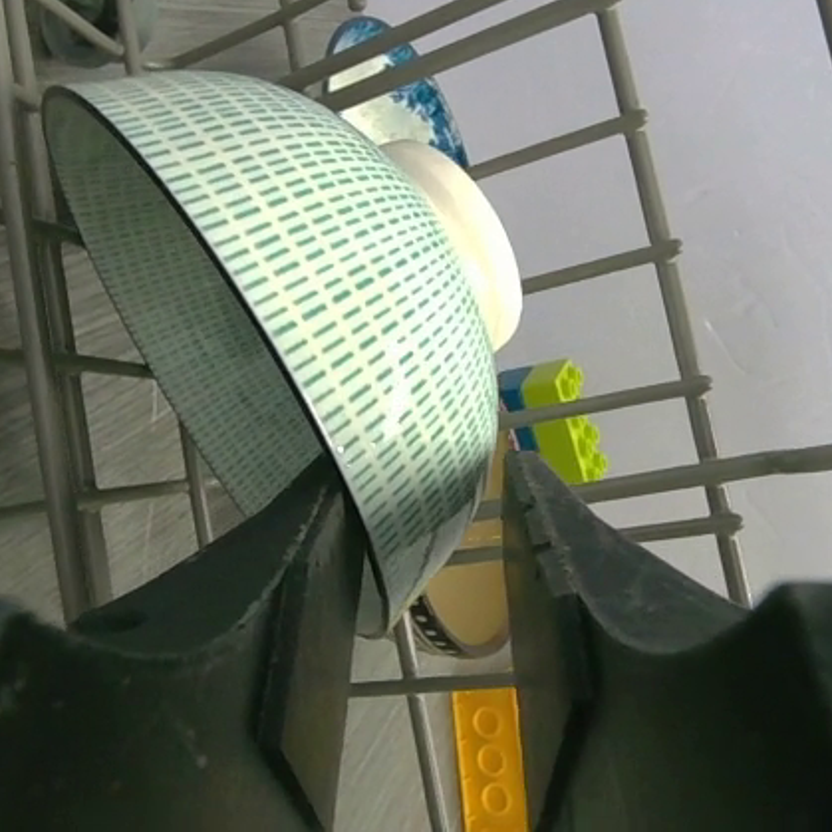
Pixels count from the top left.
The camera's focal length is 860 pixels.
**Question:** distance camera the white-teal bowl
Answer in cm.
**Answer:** 11.7 centimeters

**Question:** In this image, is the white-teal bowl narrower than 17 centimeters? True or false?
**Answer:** True

